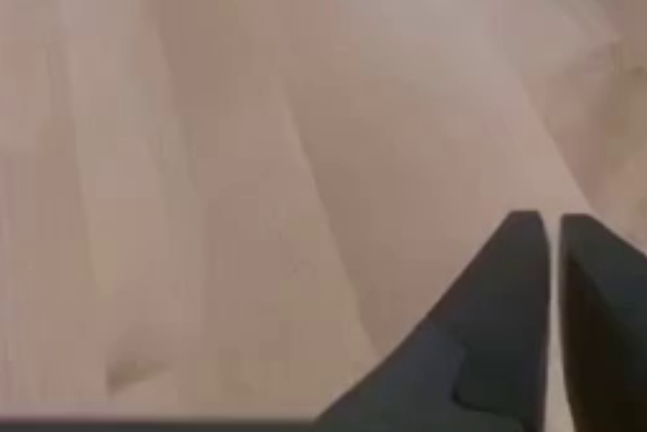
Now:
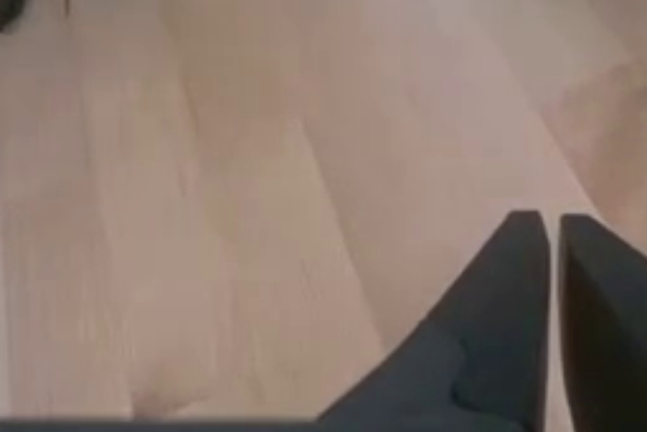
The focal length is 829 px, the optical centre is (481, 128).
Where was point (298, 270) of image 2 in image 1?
[277, 241]
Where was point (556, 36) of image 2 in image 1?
[545, 14]
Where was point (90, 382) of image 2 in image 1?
[63, 349]
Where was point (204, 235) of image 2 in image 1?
[183, 203]
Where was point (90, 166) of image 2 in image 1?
[67, 131]
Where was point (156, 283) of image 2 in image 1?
[132, 251]
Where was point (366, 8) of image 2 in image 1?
out of view
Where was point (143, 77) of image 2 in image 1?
[124, 42]
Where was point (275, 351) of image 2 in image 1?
[252, 322]
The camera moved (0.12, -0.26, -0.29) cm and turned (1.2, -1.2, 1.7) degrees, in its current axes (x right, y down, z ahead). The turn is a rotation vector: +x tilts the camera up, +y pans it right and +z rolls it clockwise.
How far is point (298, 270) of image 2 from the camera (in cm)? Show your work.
Same point in image 1: (277, 241)
Lens distortion: small
Without the rotation = (277, 241) rotated by (-1.2, 1.2, -1.7) degrees = (298, 264)
Parallax in y = 264 - 270 = -6 px, too small to triangulate
Estimated depth ~ 31.5 cm
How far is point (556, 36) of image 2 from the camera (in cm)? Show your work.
Same point in image 1: (545, 14)
Lens distortion: small
Without the rotation = (545, 14) rotated by (-1.2, 1.2, -1.7) degrees = (559, 29)
Parallax in y = 29 - 36 = -7 px, too small to triangulate
Estimated depth ~ 35.6 cm
